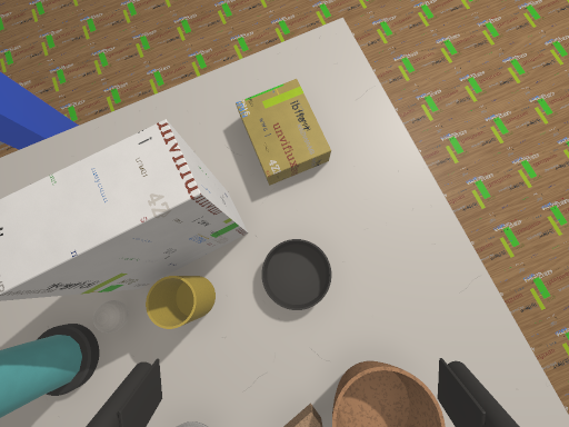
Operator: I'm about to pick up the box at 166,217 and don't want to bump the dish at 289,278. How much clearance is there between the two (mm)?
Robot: Around 46 mm
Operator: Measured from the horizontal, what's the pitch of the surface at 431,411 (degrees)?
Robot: Around 82 deg
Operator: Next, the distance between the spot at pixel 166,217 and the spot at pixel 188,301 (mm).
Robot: Around 234 mm
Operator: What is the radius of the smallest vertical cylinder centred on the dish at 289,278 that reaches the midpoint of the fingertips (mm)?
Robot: Around 35 mm
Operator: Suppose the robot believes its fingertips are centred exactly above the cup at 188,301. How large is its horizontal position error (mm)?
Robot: Around 150 mm
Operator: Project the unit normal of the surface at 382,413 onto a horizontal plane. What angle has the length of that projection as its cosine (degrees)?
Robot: Around 90 deg
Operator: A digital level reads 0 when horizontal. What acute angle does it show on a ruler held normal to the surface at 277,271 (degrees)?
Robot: Around 90 deg
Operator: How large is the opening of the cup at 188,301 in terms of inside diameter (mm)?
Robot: Around 55 mm
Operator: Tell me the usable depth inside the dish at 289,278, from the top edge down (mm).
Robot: Around 22 mm
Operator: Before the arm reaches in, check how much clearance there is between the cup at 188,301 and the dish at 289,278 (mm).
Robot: Around 73 mm
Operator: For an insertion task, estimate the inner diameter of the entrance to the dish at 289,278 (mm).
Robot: Around 91 mm
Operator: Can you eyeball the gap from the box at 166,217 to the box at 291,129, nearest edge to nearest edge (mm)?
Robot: Around 61 mm
